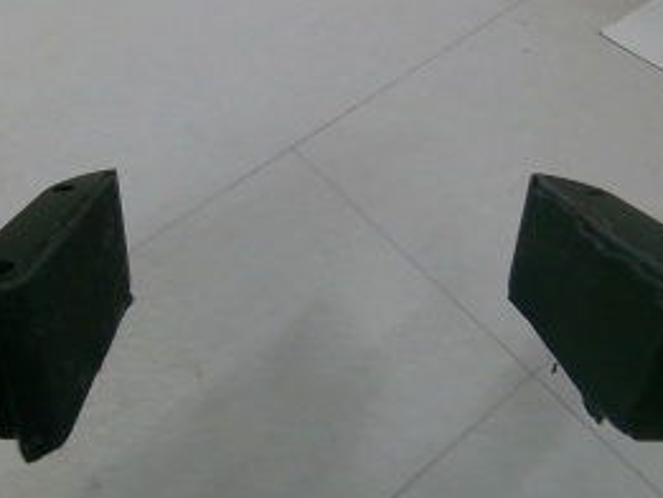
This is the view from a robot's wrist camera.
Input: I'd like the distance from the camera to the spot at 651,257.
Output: 0.077 m
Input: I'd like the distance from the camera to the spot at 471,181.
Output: 0.155 m
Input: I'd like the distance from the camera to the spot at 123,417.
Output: 0.120 m
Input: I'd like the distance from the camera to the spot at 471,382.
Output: 0.125 m
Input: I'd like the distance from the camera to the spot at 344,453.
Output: 0.116 m
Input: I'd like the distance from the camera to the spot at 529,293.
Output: 0.105 m
